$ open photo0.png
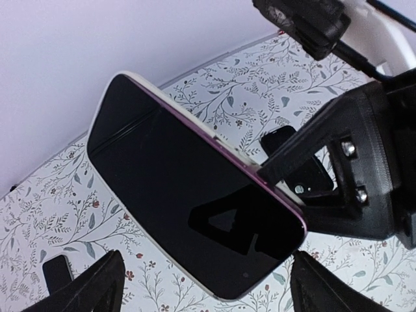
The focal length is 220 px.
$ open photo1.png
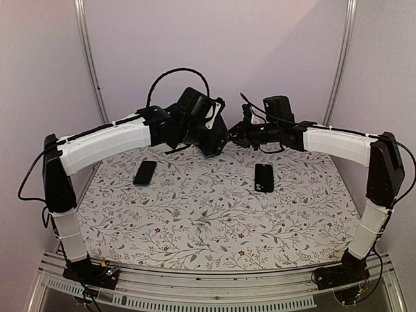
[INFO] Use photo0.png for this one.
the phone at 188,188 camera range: 11.2 centimetres.
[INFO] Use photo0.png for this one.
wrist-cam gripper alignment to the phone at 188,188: Left: 0.9 centimetres / up: 2.3 centimetres.
